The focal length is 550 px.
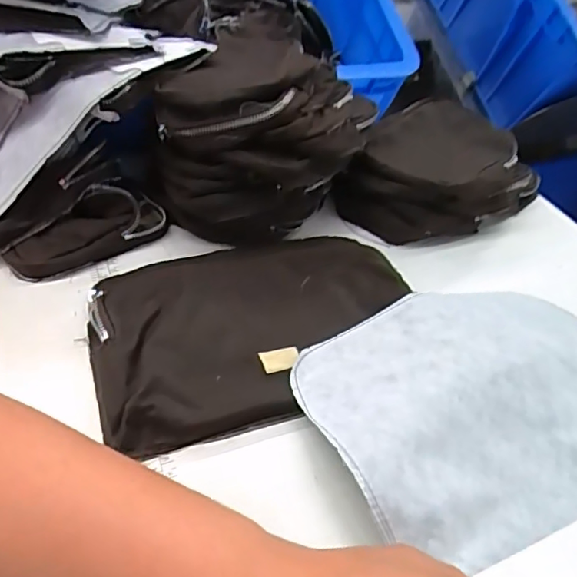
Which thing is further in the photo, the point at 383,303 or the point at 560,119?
the point at 560,119

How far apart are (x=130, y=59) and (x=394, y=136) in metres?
0.259

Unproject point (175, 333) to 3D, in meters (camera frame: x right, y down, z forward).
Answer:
(-0.077, 0.031, 0.371)

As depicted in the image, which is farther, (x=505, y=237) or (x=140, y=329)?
(x=505, y=237)

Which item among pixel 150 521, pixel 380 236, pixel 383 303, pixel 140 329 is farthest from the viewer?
pixel 380 236

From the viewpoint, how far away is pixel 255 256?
45.9 centimetres

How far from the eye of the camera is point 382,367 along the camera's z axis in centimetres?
36.2

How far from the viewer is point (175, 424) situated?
33.2cm

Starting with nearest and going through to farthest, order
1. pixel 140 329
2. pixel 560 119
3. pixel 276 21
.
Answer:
pixel 140 329, pixel 276 21, pixel 560 119

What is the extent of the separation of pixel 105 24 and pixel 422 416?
0.397m

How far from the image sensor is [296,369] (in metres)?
0.368

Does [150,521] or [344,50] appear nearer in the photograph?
[150,521]

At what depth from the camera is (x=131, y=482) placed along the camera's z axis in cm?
25.6

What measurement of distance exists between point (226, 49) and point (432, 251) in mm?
273

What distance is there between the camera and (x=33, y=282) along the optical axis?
1.412ft

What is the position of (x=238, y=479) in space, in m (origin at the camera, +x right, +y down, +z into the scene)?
(-0.030, 0.114, 0.322)

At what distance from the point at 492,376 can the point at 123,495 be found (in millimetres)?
237

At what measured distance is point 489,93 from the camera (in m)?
0.889

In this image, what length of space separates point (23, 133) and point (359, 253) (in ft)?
0.934

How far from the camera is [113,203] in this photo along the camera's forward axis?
0.454 meters

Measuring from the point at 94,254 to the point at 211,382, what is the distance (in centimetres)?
17.2

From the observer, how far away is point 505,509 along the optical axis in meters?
0.309

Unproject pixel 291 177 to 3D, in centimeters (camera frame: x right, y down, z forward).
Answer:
(0.2, -9.0, 44.2)
